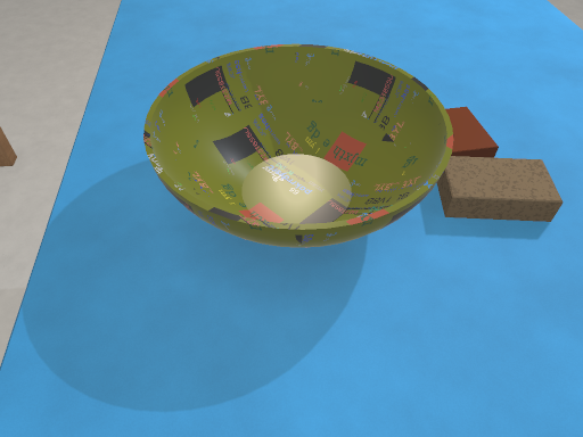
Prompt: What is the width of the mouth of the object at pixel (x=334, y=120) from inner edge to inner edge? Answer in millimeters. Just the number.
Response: 176

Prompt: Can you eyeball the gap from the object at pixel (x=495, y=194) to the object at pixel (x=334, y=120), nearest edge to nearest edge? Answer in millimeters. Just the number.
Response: 29

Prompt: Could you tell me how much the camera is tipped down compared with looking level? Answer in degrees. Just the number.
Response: 47

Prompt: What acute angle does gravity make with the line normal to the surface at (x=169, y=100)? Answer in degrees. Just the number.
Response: 78

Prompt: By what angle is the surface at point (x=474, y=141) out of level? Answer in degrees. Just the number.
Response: 0

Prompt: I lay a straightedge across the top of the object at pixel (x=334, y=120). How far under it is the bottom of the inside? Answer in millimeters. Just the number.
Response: 61

